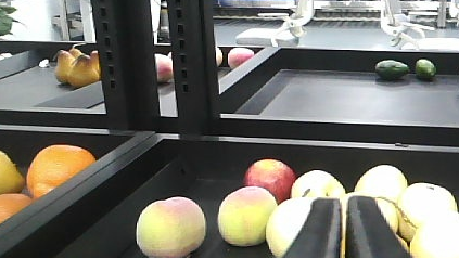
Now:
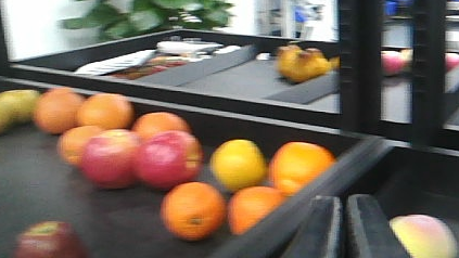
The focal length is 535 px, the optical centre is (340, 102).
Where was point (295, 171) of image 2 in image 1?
[52, 175]
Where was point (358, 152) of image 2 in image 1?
[123, 148]
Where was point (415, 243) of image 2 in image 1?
[162, 223]
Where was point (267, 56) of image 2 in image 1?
[48, 63]
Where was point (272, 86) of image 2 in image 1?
[50, 92]
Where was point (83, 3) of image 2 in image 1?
out of view
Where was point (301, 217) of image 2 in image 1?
[45, 215]
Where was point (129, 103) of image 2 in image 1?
out of view
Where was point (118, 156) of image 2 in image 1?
out of view
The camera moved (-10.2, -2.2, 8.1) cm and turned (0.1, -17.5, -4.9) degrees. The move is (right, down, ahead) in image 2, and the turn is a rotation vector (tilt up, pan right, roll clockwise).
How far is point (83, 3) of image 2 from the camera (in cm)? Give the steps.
In image 1: out of view, so can't triangulate
Depth: about 299.8 cm
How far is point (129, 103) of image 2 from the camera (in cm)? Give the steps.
In image 1: out of view, so can't triangulate
Depth: about 109.3 cm
